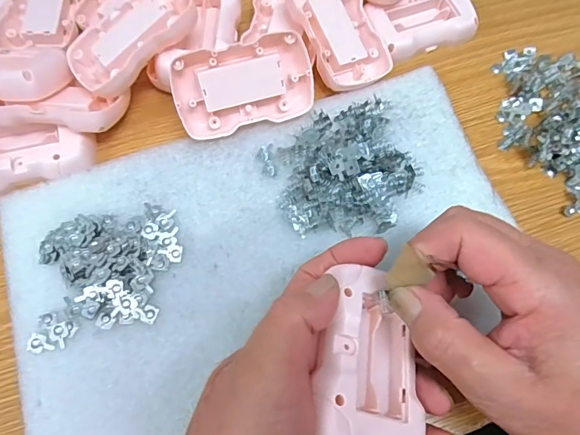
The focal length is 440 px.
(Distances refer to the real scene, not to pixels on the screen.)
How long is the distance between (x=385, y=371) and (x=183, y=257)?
0.133 m

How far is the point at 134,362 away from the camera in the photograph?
0.247 metres

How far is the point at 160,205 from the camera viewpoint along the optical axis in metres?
0.279

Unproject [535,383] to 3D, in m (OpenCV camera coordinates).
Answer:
(0.097, 0.065, 0.175)

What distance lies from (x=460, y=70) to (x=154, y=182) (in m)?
0.240

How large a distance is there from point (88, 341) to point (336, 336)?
144mm

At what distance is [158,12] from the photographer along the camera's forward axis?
286 mm

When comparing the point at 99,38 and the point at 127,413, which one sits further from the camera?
the point at 99,38

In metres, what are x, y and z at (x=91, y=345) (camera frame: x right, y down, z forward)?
(-0.111, 0.072, 0.248)

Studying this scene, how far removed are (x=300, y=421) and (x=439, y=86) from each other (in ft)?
0.821

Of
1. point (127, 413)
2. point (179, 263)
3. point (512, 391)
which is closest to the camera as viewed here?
point (512, 391)

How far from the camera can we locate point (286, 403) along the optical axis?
6.41 inches

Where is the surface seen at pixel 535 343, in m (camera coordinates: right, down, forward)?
(0.097, 0.050, 0.175)

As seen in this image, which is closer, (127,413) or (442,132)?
(127,413)

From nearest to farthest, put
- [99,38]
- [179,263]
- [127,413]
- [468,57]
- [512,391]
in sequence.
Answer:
[512,391]
[127,413]
[179,263]
[99,38]
[468,57]

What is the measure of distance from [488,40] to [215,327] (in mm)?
299

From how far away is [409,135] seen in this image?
0.304 metres

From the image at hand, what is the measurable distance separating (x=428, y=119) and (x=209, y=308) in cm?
19.4

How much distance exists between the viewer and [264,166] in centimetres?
28.9

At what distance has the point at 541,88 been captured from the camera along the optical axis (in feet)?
1.070

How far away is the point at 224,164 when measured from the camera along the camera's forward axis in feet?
0.957

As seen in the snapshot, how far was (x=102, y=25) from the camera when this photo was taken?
299mm

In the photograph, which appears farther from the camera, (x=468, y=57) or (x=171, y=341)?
(x=468, y=57)
